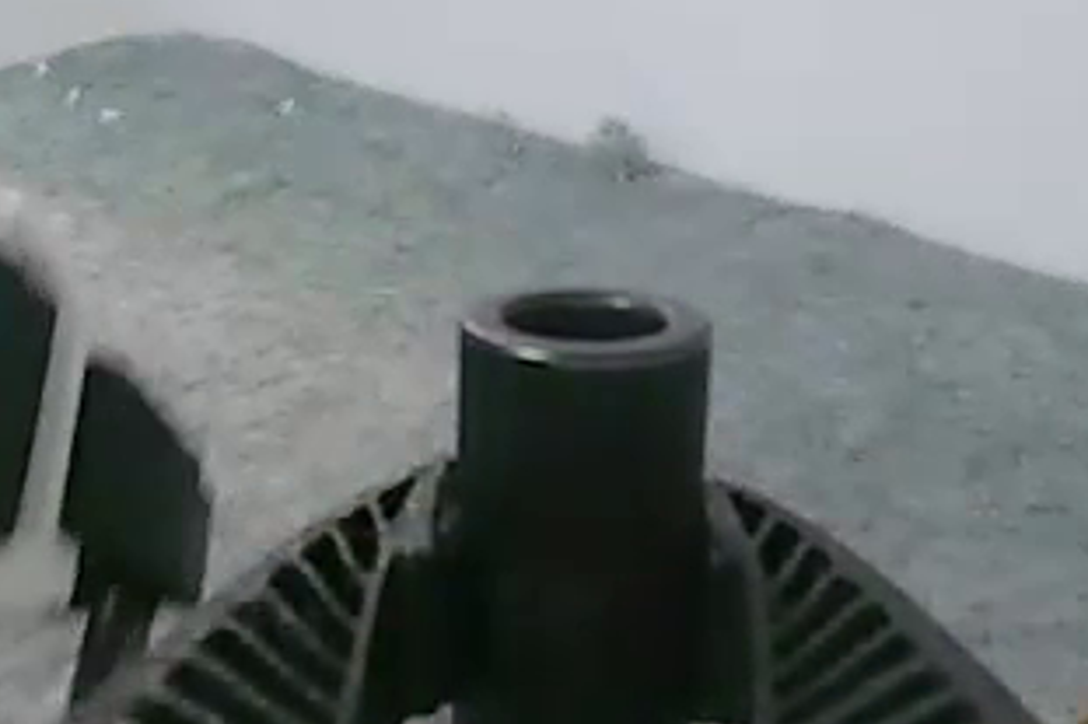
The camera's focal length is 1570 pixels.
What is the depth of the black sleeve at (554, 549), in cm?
11.9
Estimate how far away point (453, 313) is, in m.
0.476
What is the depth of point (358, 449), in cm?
39.2
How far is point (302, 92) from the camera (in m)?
0.707
